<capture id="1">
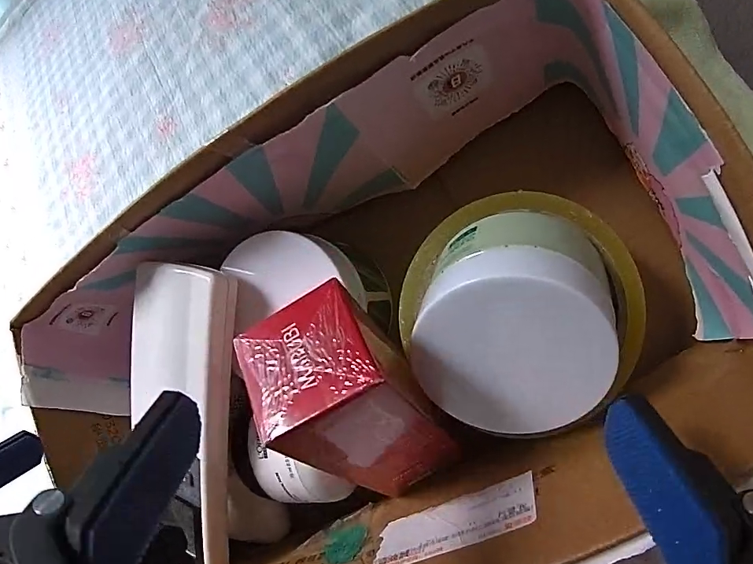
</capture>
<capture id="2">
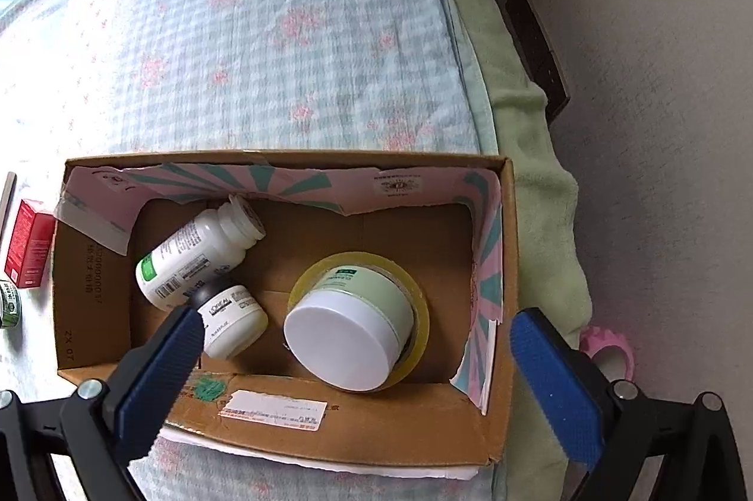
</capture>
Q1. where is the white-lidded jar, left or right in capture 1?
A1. Right

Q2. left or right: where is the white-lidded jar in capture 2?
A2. Left

